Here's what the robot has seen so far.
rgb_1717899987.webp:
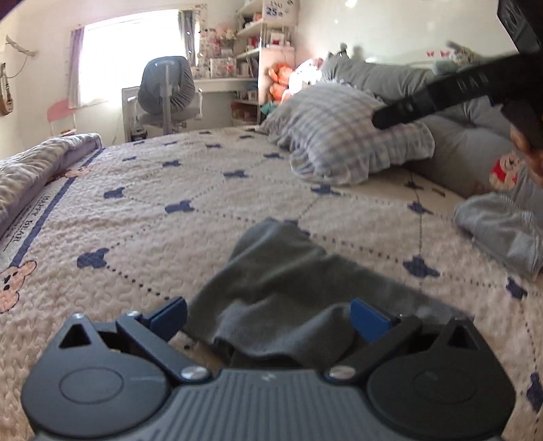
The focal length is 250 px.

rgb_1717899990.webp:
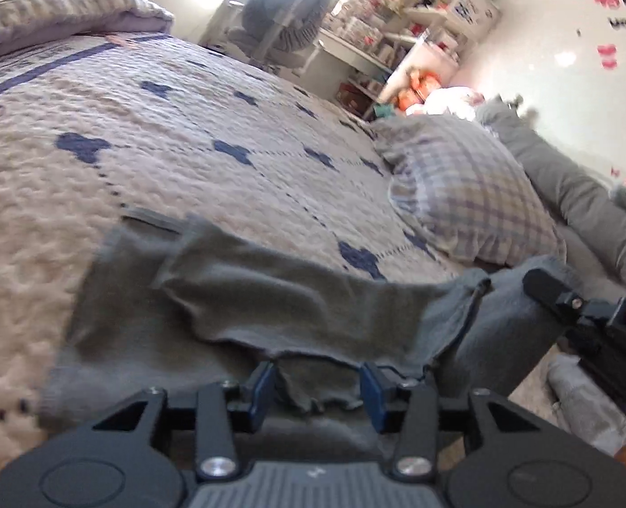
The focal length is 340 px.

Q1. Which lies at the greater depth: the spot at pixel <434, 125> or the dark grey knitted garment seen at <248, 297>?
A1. the spot at pixel <434, 125>

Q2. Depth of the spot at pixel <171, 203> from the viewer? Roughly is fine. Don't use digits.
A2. twenty-seven centimetres

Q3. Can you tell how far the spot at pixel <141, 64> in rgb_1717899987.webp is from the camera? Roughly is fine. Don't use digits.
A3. one hundred eighty-three centimetres

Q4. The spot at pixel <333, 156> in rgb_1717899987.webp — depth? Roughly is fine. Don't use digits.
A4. sixty-two centimetres

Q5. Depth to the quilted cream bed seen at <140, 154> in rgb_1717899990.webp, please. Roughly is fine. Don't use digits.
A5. thirty centimetres

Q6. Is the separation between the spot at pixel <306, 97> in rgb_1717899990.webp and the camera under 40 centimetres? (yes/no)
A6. no

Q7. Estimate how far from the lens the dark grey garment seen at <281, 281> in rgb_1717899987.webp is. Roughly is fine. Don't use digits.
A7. twenty-seven centimetres

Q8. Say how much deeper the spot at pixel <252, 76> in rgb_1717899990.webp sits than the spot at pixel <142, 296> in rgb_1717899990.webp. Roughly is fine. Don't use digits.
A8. seventy-one centimetres

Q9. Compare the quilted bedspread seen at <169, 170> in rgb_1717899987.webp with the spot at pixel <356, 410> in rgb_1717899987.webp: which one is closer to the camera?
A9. the spot at pixel <356, 410> in rgb_1717899987.webp

